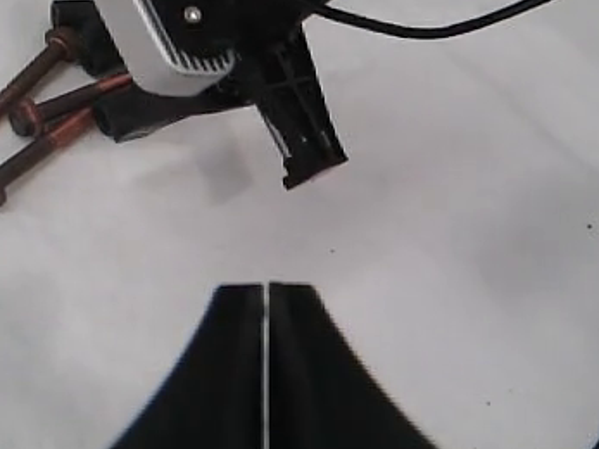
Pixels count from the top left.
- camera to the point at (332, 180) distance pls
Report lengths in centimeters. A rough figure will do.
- Approx. 43 cm.
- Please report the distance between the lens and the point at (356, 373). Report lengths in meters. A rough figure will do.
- Approx. 0.09 m.
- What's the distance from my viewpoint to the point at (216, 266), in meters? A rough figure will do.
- Approx. 0.39 m.
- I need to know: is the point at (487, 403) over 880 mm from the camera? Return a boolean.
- False
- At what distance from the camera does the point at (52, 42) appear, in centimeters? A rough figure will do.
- Approx. 41 cm.
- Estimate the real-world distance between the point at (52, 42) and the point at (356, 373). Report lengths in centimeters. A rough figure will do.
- Approx. 35 cm.
